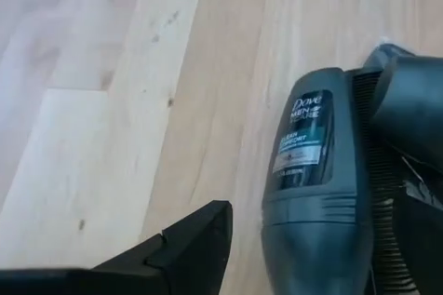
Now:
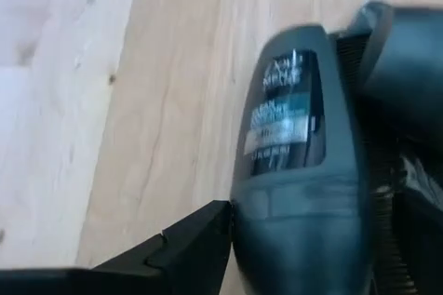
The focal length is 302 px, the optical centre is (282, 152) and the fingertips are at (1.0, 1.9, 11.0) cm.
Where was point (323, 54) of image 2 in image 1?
[338, 94]
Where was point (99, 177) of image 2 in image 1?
[157, 182]
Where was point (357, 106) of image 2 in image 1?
[367, 134]
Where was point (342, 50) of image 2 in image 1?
[357, 85]
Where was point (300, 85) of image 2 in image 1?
[317, 119]
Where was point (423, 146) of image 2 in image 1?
[425, 166]
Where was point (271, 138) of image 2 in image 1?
[293, 161]
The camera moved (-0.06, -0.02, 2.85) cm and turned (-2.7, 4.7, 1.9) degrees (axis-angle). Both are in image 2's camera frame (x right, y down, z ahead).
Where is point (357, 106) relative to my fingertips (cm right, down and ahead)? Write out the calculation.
In image 1: (367, 134)
Lens distortion: small
Corrected for the turn = (367, 134) rotated by (2.7, -4.7, -1.9) degrees = (340, 118)
Parallax in x = 340 − 357 = -17 px
Pixels from centre = 340 − 282 = 58 px
Depth = (focal length × move right − pixels from centre × move ahead) / parallax = (302 × (-0.06) − 58 × 2.85) / (-17) = (-18.12 − 165.3) / (-17) = -183.42 / (-17) = 10.8 cm
Right of the camera = (x − centre x) × depth / focal length = (357 − 282) × 10.8 / 302 = 2.7 cm
Down from the camera = (y − centre y) × depth / focal length = (106 − 152) × 10.8 / 302 = -1.6 cm
From the fingertips = (right, down, depth) − fingertips = (2.7, -1.6, 10.8) − (1.0, 1.9, 11.0) = (1.7, -3.5, -0.2) cm
Between the fingers? no
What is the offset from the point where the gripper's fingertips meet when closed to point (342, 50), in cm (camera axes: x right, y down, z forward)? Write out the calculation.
In image 1: (357, 85)
Lens distortion: small
Corrected for the turn = (357, 85) rotated by (2.7, -4.7, -1.9) degrees = (329, 69)
Parallax in y = 69 − 50 = 19 px
Pixels from centre = 69 − 152 = -83 px
Depth = (focal length × move down − pixels from centre × move ahead) / parallax = (302 × (-0.02) − (-83) × 2.85) / 19 = (-6.04 − (-236.55)) / 19 = 230.51 / 19 = 12.1 cm
Right of the camera = (x − centre x) × depth / focal length = (342 − 282) × 12.1 / 302 = 2.4 cm
Down from the camera = (y − centre y) × depth / focal length = (50 − 152) × 12.1 / 302 = -4.1 cm
From the fingertips = (right, down, depth) − fingertips = (2.4, -4.1, 12.1) − (1.0, 1.9, 11.0) = (1.4, -6.0, 1.1) cm
Between the fingers? no
